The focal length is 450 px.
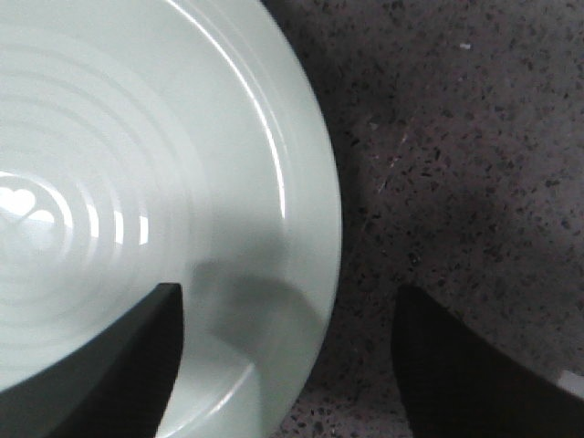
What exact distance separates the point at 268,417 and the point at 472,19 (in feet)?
0.452

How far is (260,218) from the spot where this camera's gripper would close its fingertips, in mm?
34

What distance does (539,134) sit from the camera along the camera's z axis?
0.479 ft

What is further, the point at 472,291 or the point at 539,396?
the point at 472,291

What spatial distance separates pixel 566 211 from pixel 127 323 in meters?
0.139

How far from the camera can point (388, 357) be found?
0.152m

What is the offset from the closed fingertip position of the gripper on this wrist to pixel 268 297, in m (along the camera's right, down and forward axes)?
(-0.007, 0.000, 0.022)

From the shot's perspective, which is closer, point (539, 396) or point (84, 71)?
point (539, 396)

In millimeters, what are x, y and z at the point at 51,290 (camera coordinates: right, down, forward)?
(-74, 27, 140)

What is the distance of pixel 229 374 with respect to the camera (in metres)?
0.143

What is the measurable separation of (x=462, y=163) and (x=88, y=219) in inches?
4.66

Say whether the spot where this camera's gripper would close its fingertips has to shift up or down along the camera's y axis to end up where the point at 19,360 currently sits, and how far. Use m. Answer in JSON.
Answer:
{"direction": "down", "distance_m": 0.020}

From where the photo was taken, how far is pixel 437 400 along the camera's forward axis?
0.296 feet

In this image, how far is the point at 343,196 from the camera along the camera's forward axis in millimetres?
143

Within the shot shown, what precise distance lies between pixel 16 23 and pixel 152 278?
0.276ft

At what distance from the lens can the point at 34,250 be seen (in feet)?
0.454

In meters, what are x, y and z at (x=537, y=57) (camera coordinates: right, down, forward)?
(0.078, -0.046, 0.143)

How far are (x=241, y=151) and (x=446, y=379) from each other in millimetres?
85

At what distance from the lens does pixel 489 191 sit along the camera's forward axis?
0.148m

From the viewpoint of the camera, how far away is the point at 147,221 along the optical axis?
14.0cm

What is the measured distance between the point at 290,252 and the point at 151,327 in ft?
0.185

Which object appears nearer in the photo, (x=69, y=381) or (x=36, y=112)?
(x=69, y=381)

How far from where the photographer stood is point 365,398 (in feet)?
0.503

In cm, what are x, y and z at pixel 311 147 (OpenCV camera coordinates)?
(0.6, -1.6, 13.1)

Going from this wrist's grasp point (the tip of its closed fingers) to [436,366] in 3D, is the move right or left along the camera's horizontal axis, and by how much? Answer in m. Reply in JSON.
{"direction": "right", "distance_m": 0.029}
